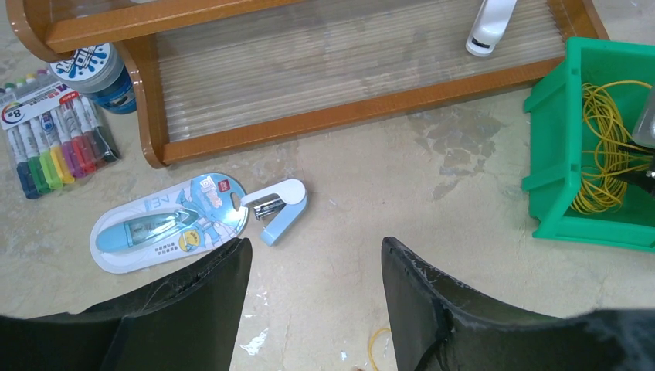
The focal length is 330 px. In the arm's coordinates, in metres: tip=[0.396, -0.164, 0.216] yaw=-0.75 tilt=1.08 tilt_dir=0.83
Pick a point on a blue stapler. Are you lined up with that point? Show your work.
Blue stapler: pixel (280, 199)
Where the gripper would land if lowered vertically: (328, 261)
Gap right in the image ≈ -0.047 m
Gap up in the image ≈ 0.060 m
Image right, in the arm's axes = (cos(yaw), sin(yaw)) = (cos(-0.75), sin(-0.75)) = (0.732, -0.682)
Image up, in the arm's axes = (-sin(yaw), cos(yaw)) = (0.682, 0.732)
Move = gap right × image right + gap up × image up = -0.047 × (0.732, -0.682) + 0.060 × (0.682, 0.732) = (0.007, 0.076) m
New position = tip + move = (0.396, -0.164) + (0.007, 0.076) = (0.403, -0.088) m
Distance to move = √(0.007² + 0.076²) = 0.076 m
Lined up (within 0.02 m)? 0.076 ≥ 0.02, so no
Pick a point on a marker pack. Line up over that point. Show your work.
Marker pack: pixel (60, 139)
Where the gripper would land if lowered vertically: (328, 261)
Gap right in the image ≈ -0.294 m
Gap up in the image ≈ 0.129 m
Image right, in the arm's axes = (cos(yaw), sin(yaw)) = (cos(-0.75), sin(-0.75)) = (0.732, -0.682)
Image up, in the arm's axes = (-sin(yaw), cos(yaw)) = (0.682, 0.732)
Move = gap right × image right + gap up × image up = -0.294 × (0.732, -0.682) + 0.129 × (0.682, 0.732) = (-0.127, 0.295) m
New position = tip + move = (0.396, -0.164) + (-0.127, 0.295) = (0.269, 0.131) m
Distance to move = √((-0.127)² + 0.295²) = 0.321 m
Lined up before moving (within 0.02 m)? 0.321 ≥ 0.02, so no
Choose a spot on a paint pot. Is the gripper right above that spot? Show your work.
Paint pot: pixel (94, 73)
Where the gripper would land if lowered vertically: (328, 261)
Gap right in the image ≈ -0.220 m
Gap up in the image ≈ 0.171 m
Image right, in the arm's axes = (cos(yaw), sin(yaw)) = (cos(-0.75), sin(-0.75)) = (0.732, -0.682)
Image up, in the arm's axes = (-sin(yaw), cos(yaw)) = (0.682, 0.732)
Move = gap right × image right + gap up × image up = -0.220 × (0.732, -0.682) + 0.171 × (0.682, 0.732) = (-0.044, 0.275) m
New position = tip + move = (0.396, -0.164) + (-0.044, 0.275) = (0.352, 0.111) m
Distance to move = √((-0.044)² + 0.275²) = 0.278 m
Lined up (within 0.02 m)? 0.278 ≥ 0.02, so no
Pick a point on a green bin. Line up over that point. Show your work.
Green bin: pixel (601, 62)
Where the gripper would land if lowered vertically: (328, 261)
Gap right in the image ≈ 0.259 m
Gap up in the image ≈ 0.181 m
Image right, in the arm's axes = (cos(yaw), sin(yaw)) = (cos(-0.75), sin(-0.75)) = (0.732, -0.682)
Image up, in the arm's axes = (-sin(yaw), cos(yaw)) = (0.682, 0.732)
Move = gap right × image right + gap up × image up = 0.259 × (0.732, -0.682) + 0.181 × (0.682, 0.732) = (0.313, -0.044) m
New position = tip + move = (0.396, -0.164) + (0.313, -0.044) = (0.709, -0.208) m
Distance to move = √(0.313² + (-0.044)²) = 0.316 m
Lined up before moving (within 0.02 m)? 0.316 ≥ 0.02, so no
